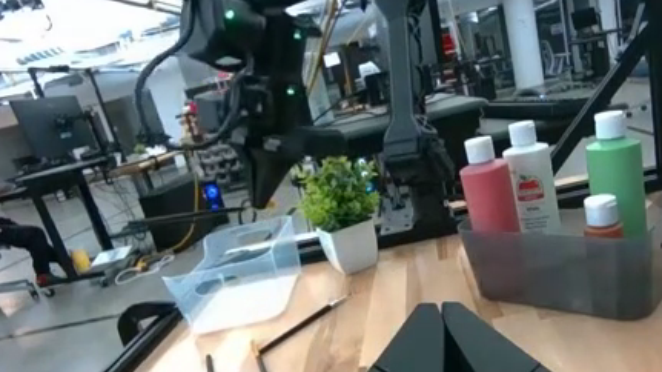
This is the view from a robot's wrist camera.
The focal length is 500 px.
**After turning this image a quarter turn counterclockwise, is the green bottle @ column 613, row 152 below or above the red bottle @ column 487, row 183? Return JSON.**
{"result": "above"}

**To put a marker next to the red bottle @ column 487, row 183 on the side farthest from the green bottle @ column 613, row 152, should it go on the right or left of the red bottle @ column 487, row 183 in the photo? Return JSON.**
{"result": "left"}

